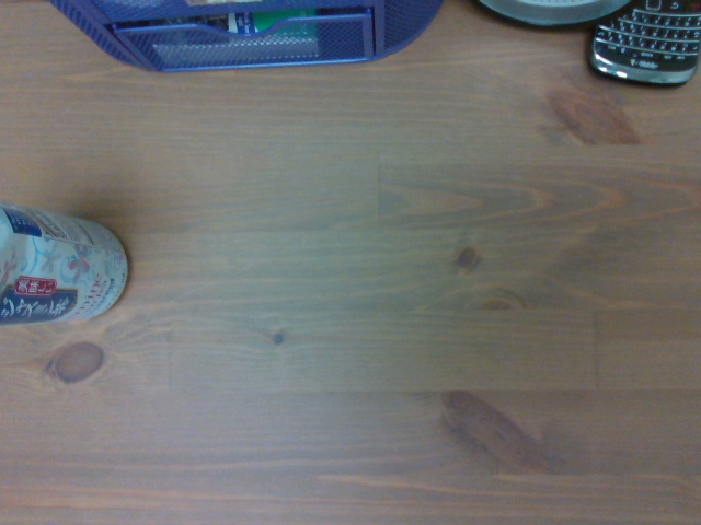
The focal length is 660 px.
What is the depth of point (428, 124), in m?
0.375
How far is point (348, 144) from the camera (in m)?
0.377
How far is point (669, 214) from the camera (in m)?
0.369
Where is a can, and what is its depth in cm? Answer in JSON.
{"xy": [55, 281], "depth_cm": 29.8}
